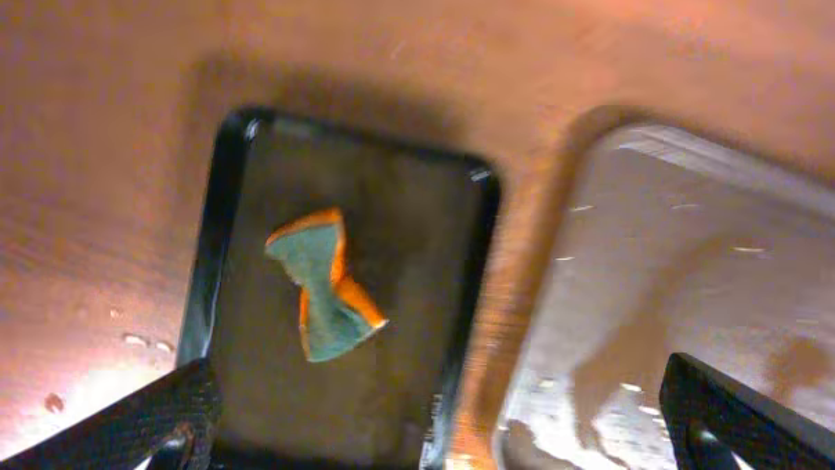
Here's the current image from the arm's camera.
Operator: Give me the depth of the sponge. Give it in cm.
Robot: 30.1 centimetres
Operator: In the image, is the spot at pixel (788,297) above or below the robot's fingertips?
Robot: above
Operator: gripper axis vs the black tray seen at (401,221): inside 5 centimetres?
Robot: nope
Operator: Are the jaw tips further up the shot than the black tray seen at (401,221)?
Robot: nope
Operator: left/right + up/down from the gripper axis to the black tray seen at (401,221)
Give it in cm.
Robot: 3.1 centimetres left, 7.4 centimetres down
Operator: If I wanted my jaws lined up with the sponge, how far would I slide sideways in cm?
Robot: 7.9 centimetres left
